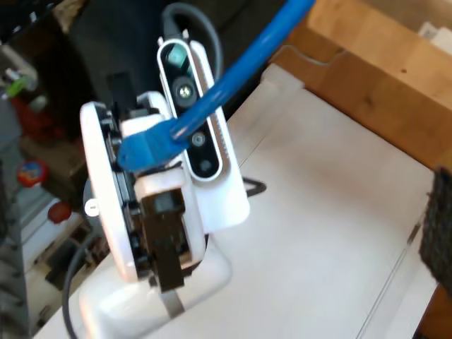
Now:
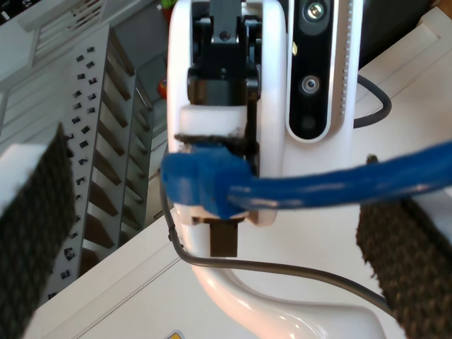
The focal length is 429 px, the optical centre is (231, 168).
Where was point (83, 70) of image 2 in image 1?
out of view
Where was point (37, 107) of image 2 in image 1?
out of view
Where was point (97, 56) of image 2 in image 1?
out of view
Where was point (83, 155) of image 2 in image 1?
out of view
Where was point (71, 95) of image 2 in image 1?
out of view
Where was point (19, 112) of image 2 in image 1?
out of view
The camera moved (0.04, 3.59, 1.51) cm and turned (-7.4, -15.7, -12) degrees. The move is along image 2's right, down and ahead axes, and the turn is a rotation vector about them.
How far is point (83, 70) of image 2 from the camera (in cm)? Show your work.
Match in image 1: out of view, so can't triangulate
Depth ≈ 338.3 cm
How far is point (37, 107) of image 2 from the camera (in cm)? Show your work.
Match in image 1: out of view, so can't triangulate
Depth ≈ 339.3 cm
